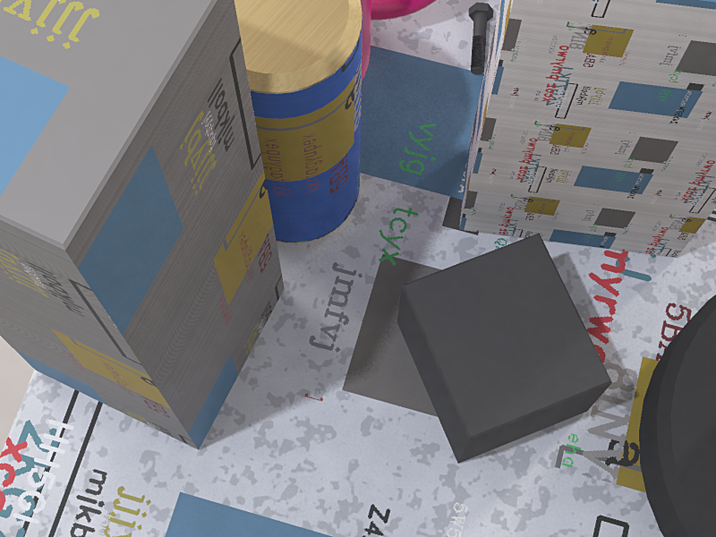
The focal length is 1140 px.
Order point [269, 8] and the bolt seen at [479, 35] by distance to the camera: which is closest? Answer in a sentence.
Comparing how far point [269, 8] and the bolt seen at [479, 35] are from the camera, the nearer is point [269, 8].
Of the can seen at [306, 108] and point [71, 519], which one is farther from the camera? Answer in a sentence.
Between point [71, 519] and the can seen at [306, 108], the greater distance from the camera belongs to point [71, 519].
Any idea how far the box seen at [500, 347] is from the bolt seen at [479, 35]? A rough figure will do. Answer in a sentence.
The Euclidean distance from the box seen at [500, 347] to the bolt seen at [479, 35] measures 155 millimeters.
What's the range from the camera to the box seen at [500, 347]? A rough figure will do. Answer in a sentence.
The distance between the lens and the box seen at [500, 347] is 402 millimeters.
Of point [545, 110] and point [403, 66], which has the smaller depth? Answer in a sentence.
Looking at point [545, 110] and point [403, 66], the camera sits closer to point [545, 110].
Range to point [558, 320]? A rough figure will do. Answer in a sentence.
Point [558, 320] has a depth from the camera of 405 millimeters.
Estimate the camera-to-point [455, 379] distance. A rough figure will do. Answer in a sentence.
Seen from the camera, point [455, 379] lies at a depth of 398 millimeters.
